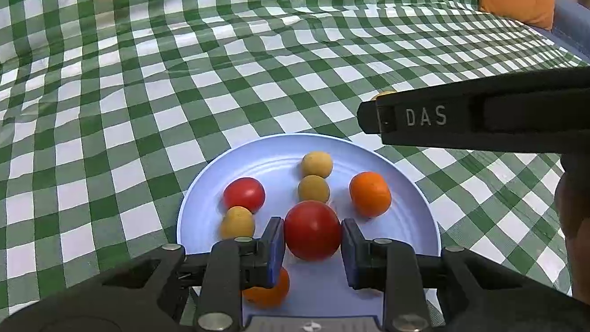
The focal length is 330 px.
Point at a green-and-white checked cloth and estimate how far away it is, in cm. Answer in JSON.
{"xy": [166, 8], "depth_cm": 49.0}
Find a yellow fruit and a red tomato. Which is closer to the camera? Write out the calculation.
Yellow fruit: pixel (312, 189), depth ≈ 26.7 cm
Red tomato: pixel (312, 226), depth ≈ 14.2 cm
Compare the depths: 14.2 < 26.7
Closer: red tomato
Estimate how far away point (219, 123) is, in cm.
34.0
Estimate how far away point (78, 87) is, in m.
0.349
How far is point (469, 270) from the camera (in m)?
0.083
